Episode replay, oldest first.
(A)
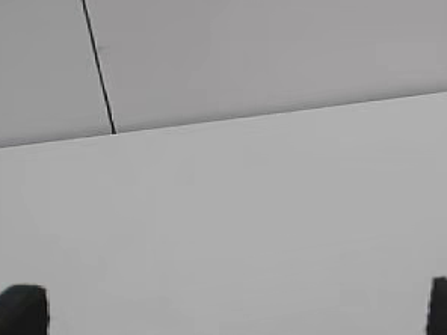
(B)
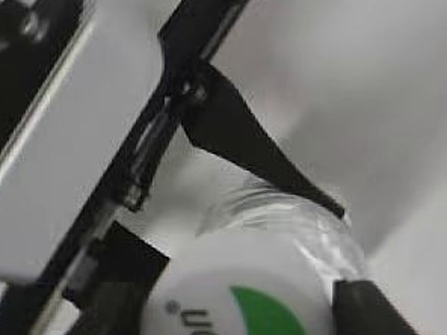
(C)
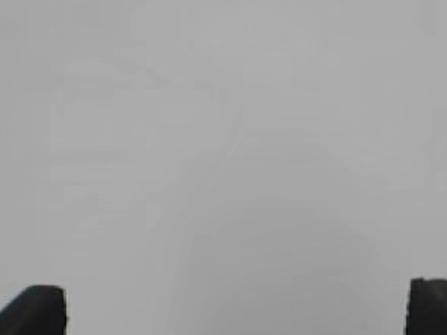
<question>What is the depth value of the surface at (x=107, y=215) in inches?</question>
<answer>Its depth is about 15.6 inches.</answer>
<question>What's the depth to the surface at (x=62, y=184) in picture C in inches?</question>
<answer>Somewhere near 16.0 inches.</answer>
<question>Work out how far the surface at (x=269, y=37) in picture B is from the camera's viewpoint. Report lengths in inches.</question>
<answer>Approximately 13.2 inches.</answer>
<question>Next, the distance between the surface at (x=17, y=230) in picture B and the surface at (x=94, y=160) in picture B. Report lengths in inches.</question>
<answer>0.9 inches</answer>
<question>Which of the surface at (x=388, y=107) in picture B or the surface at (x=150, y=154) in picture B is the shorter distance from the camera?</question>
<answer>I'd say the surface at (x=150, y=154) in picture B.</answer>
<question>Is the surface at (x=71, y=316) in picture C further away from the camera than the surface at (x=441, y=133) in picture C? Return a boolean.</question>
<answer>False</answer>
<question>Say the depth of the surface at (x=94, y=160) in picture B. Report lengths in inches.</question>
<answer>6.8 inches, roughly.</answer>
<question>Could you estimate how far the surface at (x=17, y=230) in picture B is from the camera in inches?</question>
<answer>The depth is 6.7 inches.</answer>
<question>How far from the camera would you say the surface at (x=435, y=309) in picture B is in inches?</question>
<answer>Depth: 13.3 inches.</answer>
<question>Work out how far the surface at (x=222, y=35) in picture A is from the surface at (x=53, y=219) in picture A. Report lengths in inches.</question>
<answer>About 8.9 inches apart.</answer>
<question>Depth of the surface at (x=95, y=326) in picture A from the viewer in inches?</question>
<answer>Around 20.4 inches.</answer>
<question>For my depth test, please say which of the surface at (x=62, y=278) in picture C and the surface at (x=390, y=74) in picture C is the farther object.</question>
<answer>It's the surface at (x=390, y=74) in picture C.</answer>
